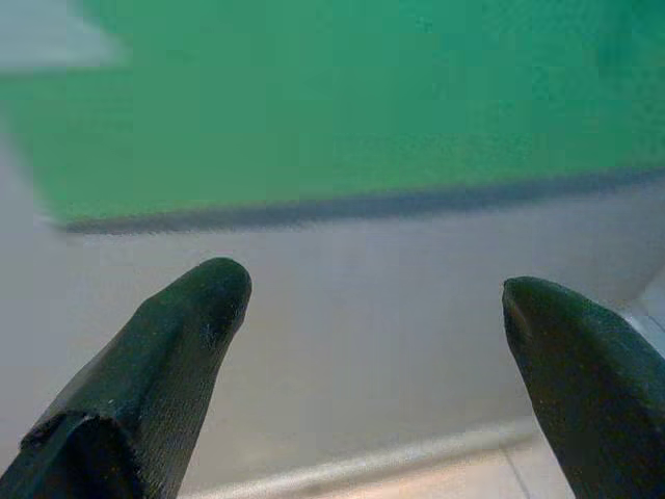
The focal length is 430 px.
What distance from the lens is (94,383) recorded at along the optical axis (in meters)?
0.061

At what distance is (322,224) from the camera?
1.072 feet

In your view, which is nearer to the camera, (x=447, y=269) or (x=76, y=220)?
(x=76, y=220)

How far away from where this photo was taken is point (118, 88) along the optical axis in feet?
0.766

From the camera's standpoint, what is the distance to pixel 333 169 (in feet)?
0.973

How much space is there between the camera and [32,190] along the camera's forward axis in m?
0.255

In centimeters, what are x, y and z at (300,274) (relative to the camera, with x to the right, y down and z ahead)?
(-3.2, 2.0, 35.7)

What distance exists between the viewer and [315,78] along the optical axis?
0.253 m

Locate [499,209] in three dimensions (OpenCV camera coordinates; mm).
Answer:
(140, -36, 368)

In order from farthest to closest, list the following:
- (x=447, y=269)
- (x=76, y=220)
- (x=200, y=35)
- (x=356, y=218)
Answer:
(x=447, y=269) > (x=356, y=218) > (x=76, y=220) > (x=200, y=35)

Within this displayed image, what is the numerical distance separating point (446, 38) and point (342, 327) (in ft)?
0.889

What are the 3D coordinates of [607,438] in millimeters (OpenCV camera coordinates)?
(42, 29, 66)

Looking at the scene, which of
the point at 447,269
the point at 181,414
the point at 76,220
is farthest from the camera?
the point at 447,269

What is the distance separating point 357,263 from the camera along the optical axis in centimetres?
36.7

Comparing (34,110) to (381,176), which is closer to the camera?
(34,110)

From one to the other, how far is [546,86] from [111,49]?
0.277 metres

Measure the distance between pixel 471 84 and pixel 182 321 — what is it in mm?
268

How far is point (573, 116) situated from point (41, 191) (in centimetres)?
37.3

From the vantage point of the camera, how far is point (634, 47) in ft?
0.960

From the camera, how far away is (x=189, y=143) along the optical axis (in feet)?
0.855

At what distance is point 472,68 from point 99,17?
0.217 m

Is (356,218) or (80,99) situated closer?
(80,99)

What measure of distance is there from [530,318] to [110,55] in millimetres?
241
